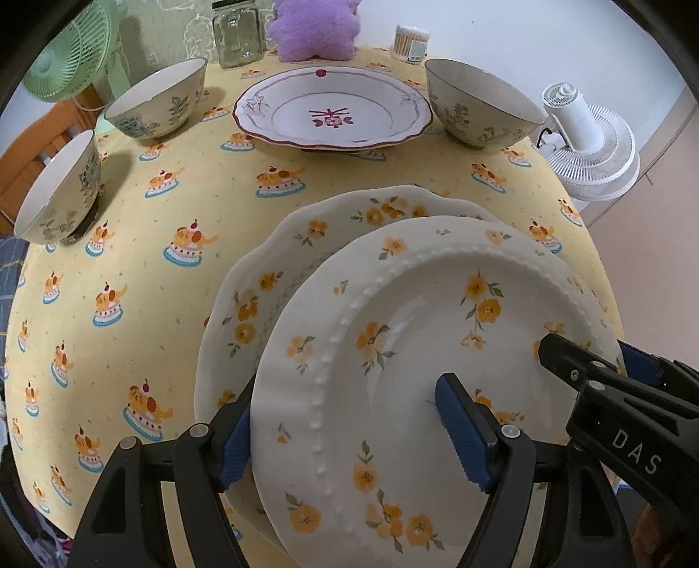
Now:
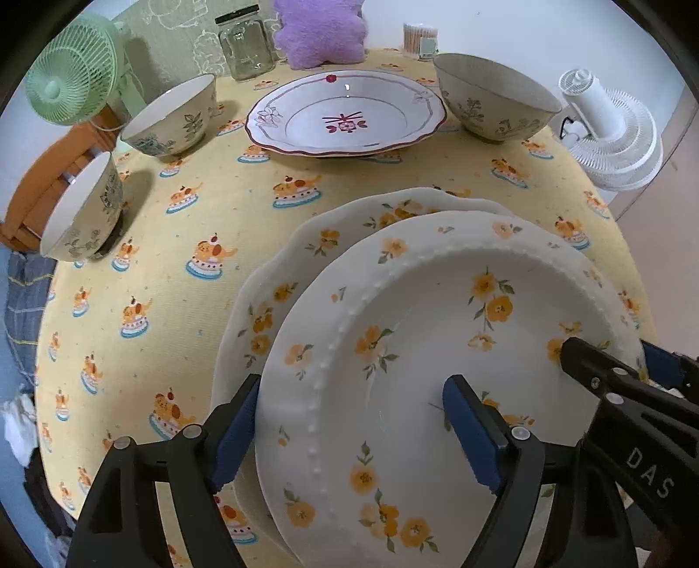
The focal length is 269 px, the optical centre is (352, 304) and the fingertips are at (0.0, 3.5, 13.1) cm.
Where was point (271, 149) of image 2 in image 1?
[259, 138]
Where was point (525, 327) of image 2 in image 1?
[513, 328]
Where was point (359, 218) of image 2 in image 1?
[347, 211]
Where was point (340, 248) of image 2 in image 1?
[326, 240]
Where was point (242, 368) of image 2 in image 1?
[226, 358]
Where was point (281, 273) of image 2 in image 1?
[267, 262]
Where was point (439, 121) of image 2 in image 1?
[425, 123]
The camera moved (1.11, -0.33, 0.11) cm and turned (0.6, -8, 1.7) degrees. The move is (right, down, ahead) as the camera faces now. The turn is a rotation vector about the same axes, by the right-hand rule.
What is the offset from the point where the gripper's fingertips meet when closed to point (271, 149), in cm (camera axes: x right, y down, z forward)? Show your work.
In image 1: (259, 138)
Lens distortion: too large to triangulate
Depth ≈ 16.4 cm
Right of the camera ≈ -5.8 cm
Down from the camera ≈ -11.2 cm
Offset = (right, down, depth) - fingertips = (-5.8, -11.2, 16.4) - (0.0, 3.5, 13.1) = (-5.8, -14.7, 3.3) cm
Between the fingers? no
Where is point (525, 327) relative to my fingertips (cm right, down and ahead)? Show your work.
In image 1: (513, 328)
Lens distortion: too large to triangulate
Depth ≈ 12.1 cm
Right of the camera ≈ 9.2 cm
Down from the camera ≈ 1.2 cm
Offset = (right, down, depth) - fingertips = (9.2, 1.2, 12.1) - (0.0, 3.5, 13.1) = (9.2, -2.3, -1.0) cm
Between the fingers? no
